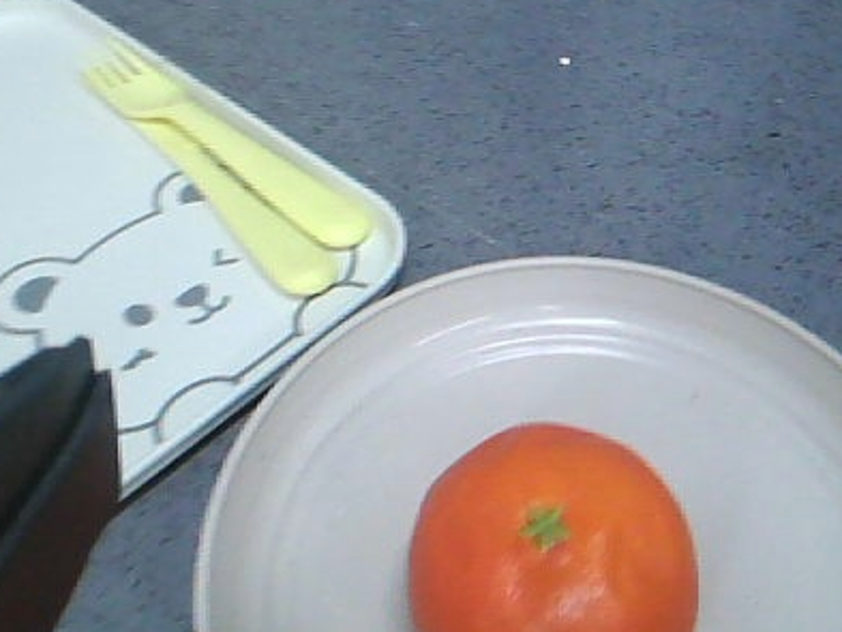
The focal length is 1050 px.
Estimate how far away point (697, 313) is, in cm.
33.4
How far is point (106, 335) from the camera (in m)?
0.337
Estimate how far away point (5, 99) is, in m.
0.423
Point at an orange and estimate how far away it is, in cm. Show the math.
Pixel: (553, 568)
Edge pixels: (410, 573), (697, 573)
Size in the image = 697 − 410 = 287 px
Physical size ≈ 6.7 cm
Distance = focal length × physical size ÷ size in the image = 1050 × 6.7 ÷ 287 = 24.5 cm
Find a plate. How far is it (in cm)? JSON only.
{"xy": [652, 358], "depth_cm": 33.4}
